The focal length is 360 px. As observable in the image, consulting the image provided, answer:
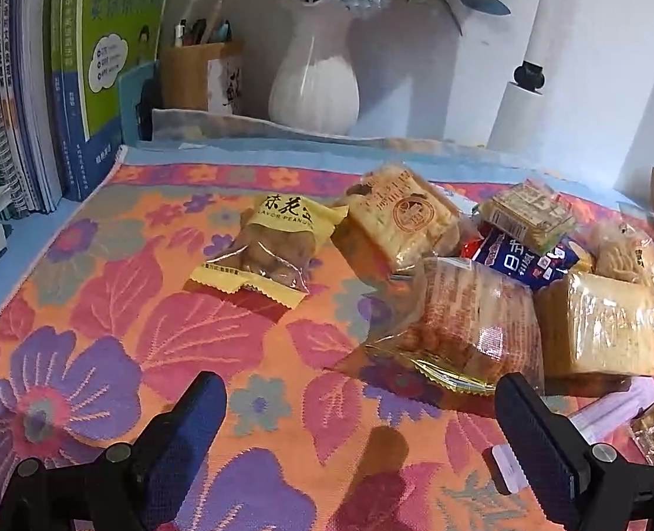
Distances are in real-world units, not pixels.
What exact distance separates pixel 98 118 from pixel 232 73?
0.479 ft

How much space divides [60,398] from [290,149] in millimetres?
284

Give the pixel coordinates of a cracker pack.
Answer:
(400,215)

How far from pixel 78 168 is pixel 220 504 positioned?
0.302m

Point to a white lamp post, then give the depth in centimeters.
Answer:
(535, 57), 29.9 centimeters

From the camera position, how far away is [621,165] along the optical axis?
16.89 inches

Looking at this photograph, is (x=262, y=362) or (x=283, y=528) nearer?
(x=283, y=528)

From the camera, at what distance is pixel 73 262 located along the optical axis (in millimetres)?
205

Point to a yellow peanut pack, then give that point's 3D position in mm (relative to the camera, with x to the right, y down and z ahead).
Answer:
(271, 244), at (-31, -11, 199)

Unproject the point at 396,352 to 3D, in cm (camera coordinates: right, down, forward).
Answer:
(3.0, 3.8, 15.2)

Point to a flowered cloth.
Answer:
(77, 332)

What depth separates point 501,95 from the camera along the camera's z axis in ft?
1.287

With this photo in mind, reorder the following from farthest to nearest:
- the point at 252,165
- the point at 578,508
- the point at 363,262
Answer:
the point at 252,165, the point at 363,262, the point at 578,508

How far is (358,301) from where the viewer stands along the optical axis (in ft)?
0.680

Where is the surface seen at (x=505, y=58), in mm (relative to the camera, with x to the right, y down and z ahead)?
(217, -263, 359)

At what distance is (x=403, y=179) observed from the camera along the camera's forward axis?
232mm

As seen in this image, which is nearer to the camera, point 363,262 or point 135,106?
point 363,262

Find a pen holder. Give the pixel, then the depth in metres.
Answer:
(201, 74), 0.312 metres

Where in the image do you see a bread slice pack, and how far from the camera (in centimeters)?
(603, 327), 14.7 centimeters

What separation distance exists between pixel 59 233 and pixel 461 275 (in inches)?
11.17

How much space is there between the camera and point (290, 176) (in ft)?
1.024

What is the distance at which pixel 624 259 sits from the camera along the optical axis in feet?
0.594

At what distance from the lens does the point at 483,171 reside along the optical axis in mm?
330
